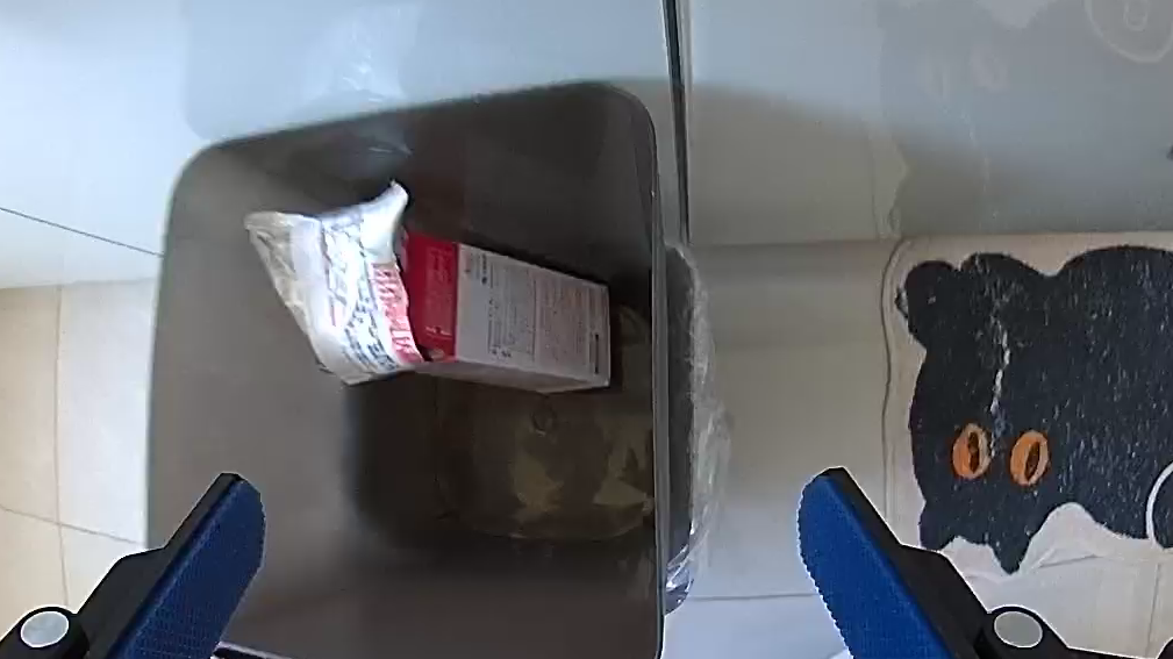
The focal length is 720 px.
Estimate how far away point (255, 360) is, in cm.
29.5
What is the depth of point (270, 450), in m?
0.297
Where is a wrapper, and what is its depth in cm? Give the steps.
Position in the image: (345, 281)
Endpoints: (327, 213), (362, 382)
Span in pixels = sqrt((362 - 327)**2 + (382 - 213)**2) = 173 px
True span ~ 7.5 cm
Distance from the camera = focal length * true span / span in pixels = 720 * 7.5 / 173 = 31.2 cm
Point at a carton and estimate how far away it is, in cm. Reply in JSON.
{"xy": [514, 322], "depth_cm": 35.4}
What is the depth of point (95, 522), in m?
0.689
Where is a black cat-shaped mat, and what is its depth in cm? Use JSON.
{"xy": [1109, 396], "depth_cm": 47.2}
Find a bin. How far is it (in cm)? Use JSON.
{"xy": [258, 456], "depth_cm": 29.0}
